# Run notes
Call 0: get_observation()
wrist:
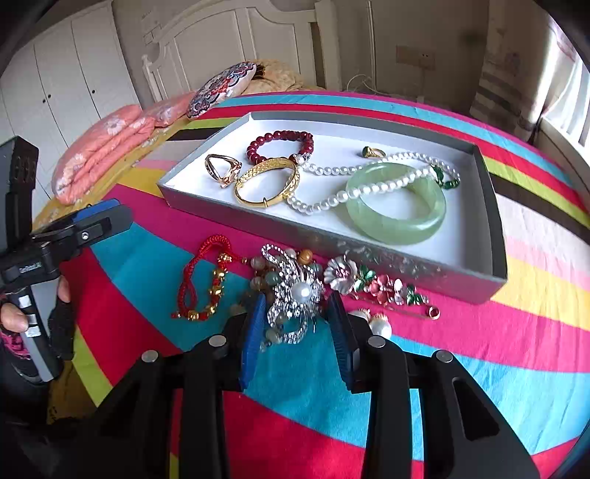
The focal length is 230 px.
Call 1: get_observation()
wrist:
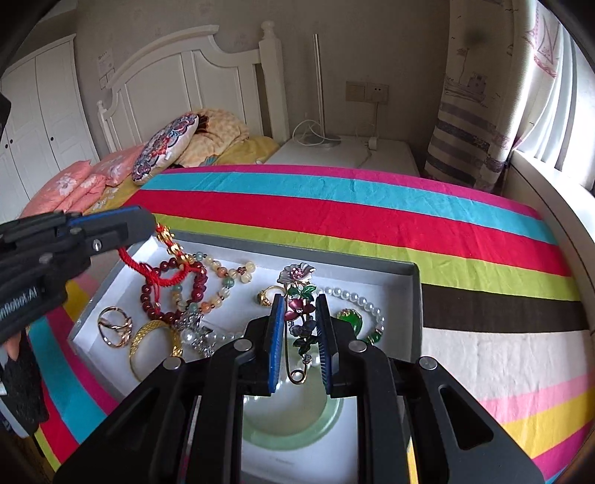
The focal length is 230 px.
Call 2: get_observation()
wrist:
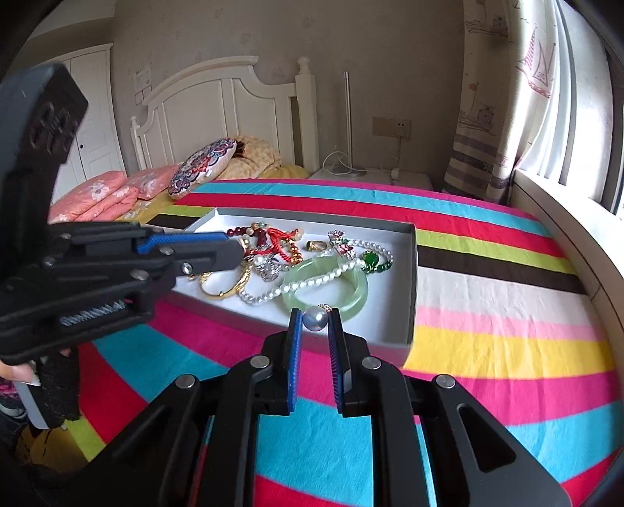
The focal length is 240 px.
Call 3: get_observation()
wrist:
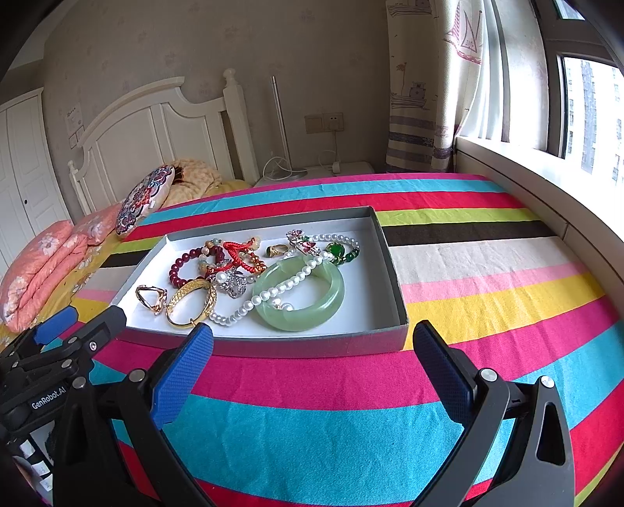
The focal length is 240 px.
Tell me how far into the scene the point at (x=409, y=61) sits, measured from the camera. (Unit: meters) 0.536 metres
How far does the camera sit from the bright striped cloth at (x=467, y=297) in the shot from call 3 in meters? 0.183 metres
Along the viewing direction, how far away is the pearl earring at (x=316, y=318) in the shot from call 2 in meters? 0.120 metres
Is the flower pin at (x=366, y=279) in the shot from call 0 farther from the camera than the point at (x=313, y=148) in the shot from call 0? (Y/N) N
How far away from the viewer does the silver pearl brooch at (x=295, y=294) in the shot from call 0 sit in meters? 0.118 metres
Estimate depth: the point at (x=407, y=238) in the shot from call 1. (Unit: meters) 0.231 metres
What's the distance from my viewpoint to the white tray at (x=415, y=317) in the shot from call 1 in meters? 0.140 metres
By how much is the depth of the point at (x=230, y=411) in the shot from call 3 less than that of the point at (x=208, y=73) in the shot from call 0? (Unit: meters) 0.925 metres
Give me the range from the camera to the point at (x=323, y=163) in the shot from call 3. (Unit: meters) 1.075 metres
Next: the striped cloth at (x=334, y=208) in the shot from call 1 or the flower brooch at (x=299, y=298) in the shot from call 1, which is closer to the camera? The flower brooch
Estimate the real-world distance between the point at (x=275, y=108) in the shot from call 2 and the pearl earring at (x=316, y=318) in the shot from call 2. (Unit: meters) 1.182 metres
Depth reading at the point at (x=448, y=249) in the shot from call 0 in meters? 0.137 metres
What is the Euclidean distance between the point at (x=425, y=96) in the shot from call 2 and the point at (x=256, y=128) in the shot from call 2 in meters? 0.836 metres
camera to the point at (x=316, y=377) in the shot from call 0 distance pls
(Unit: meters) 0.105 metres
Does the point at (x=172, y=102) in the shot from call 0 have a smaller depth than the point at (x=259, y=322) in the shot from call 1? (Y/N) N
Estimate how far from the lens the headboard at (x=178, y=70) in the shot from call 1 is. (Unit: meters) 0.794 metres
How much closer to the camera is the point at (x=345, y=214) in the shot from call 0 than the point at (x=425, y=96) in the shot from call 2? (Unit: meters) 0.613 metres
